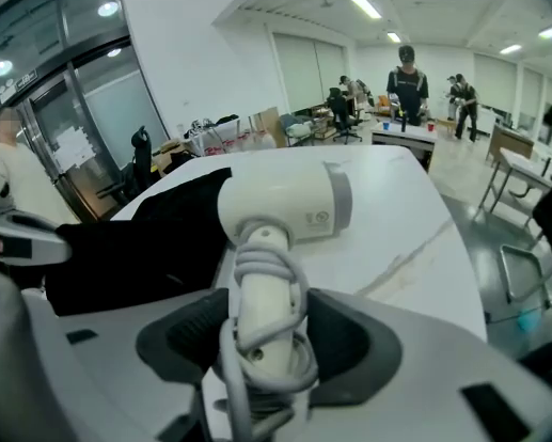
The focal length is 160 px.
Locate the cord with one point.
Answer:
(245, 375)

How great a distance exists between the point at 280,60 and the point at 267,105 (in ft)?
3.518

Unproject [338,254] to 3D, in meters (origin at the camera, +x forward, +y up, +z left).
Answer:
(0.151, -0.033, -0.061)

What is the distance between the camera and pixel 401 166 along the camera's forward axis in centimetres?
23.8

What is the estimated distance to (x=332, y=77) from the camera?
3.404m

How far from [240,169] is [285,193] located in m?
0.264

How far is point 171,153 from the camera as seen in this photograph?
1.538 meters

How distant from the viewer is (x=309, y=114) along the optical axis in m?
3.483

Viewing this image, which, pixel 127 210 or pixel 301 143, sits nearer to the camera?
pixel 127 210

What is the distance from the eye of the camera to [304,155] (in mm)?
339

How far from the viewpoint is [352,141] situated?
9.716 ft

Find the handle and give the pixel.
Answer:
(266, 305)

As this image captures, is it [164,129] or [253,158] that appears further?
[164,129]

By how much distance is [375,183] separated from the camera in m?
0.219

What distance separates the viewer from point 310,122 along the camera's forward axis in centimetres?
312.4

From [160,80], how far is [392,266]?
2.671 metres

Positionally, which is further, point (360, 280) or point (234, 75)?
point (234, 75)

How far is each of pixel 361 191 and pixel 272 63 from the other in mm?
3414

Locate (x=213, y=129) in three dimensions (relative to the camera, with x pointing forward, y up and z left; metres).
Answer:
(1.624, 1.054, 0.729)
